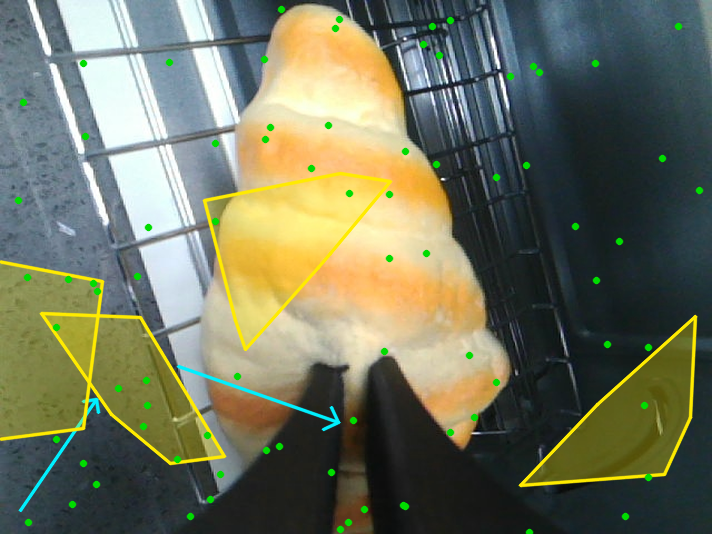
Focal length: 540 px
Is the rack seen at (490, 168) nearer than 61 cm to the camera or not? Yes.
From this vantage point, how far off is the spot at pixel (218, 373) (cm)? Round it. Approx. 12 cm.
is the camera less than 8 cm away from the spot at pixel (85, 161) No.
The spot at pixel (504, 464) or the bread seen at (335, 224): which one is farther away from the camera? The spot at pixel (504, 464).
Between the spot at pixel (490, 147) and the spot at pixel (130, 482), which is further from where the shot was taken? The spot at pixel (490, 147).
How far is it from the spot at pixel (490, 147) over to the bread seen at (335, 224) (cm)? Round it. Approx. 19 cm.
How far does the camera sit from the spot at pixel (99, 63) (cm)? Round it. Approx. 16 cm.
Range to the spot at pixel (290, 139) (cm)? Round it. Approx. 12 cm.
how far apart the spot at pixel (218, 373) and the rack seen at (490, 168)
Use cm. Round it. Approx. 21 cm.
